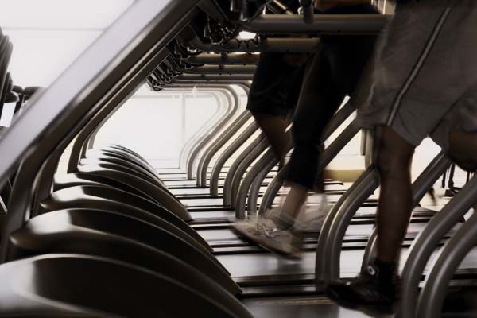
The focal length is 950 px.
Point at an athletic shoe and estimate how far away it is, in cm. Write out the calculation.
Position in the image: (271, 236)
Opposite edges: (235, 222), (300, 250)
Apparent span = √((300 - 235)² + (250 - 222)²) = 71 px
Actual span ≈ 29.6 cm
Distance = focal length × actual span / apparent span = 950 × 29.6 / 71 = 396.1 cm
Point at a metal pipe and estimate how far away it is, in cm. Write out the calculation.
Position in the image: (319, 24)
Opposite edges: (241, 25), (390, 17)
Apparent span = √((390 - 241)² + (25 - 17)²) = 149 px
Actual span ≈ 48.2 cm
Distance = focal length × actual span / apparent span = 950 × 48.2 / 149 = 307.3 cm
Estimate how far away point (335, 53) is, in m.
3.671
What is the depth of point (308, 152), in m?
3.746
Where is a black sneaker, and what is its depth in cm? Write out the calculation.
Position in the image: (366, 292)
Opposite edges: (327, 292), (397, 292)
Apparent span = 397 - 327 = 70 px
Actual span ≈ 23.0 cm
Distance = focal length × actual span / apparent span = 950 × 23.0 / 70 = 312.1 cm
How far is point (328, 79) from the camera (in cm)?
373.5
